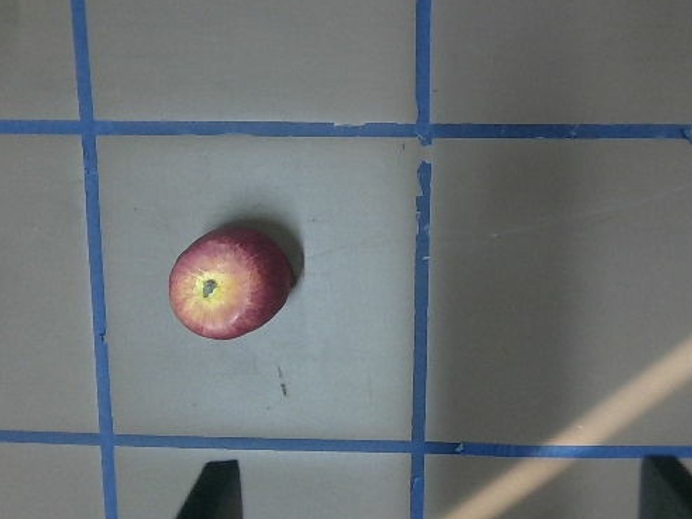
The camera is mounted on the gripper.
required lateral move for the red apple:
left
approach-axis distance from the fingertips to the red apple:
26.2 cm
